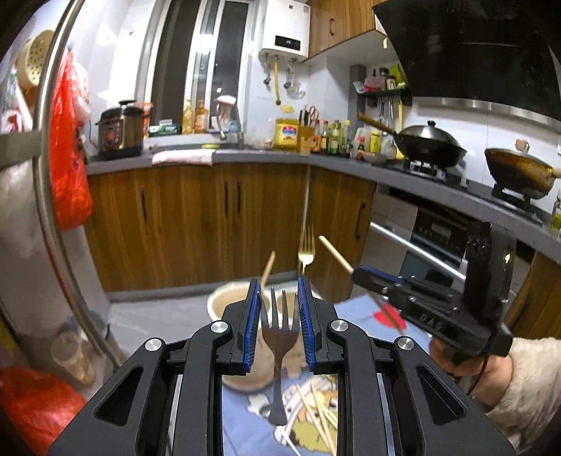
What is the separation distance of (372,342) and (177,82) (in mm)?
1800

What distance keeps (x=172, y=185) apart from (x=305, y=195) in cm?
68.6

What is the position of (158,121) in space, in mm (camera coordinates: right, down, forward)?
(-882, -770, 1274)

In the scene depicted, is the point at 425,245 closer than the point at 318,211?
Yes

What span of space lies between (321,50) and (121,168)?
1.38 m

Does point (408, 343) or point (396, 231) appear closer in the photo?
point (408, 343)

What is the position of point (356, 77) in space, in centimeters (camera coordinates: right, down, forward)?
(54.7, -108.7, 124.6)

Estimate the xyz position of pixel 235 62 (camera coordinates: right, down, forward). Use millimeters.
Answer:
(-356, -1313, 1354)

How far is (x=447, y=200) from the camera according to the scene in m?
0.44

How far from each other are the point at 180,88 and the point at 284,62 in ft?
2.60

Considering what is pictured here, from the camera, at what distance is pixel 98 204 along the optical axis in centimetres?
76.5

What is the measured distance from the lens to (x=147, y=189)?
85.2 centimetres

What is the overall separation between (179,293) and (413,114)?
1703 millimetres

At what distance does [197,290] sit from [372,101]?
1.65 m

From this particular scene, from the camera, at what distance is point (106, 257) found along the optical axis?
33.91 inches

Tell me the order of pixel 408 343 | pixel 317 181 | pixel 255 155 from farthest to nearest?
pixel 317 181 → pixel 255 155 → pixel 408 343

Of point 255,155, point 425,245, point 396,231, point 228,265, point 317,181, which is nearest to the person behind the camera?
point 425,245

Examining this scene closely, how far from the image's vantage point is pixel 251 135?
4.517ft

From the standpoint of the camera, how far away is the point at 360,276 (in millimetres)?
203

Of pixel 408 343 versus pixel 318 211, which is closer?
pixel 408 343

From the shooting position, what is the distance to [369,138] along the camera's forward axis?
1273 millimetres

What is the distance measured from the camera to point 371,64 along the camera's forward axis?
113.2cm

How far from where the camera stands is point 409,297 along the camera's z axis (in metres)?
0.14
